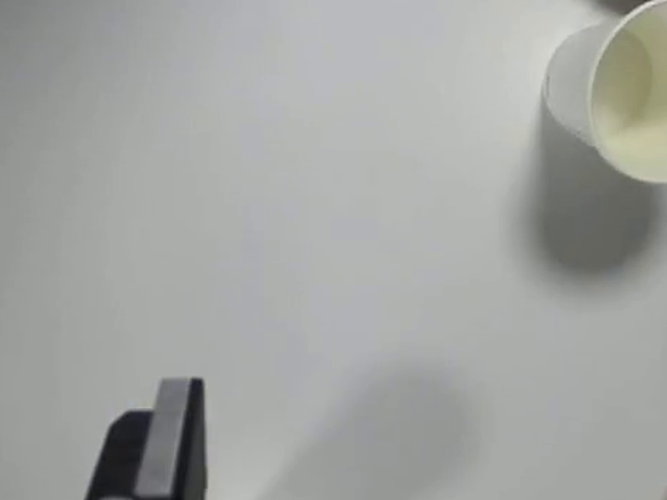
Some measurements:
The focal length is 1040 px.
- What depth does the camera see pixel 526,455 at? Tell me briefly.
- 564 millimetres.
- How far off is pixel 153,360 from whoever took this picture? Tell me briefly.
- Close to 522 millimetres.
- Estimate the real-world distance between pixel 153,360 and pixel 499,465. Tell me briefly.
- Around 197 millimetres.
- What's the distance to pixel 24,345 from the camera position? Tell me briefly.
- Depth: 511 millimetres.
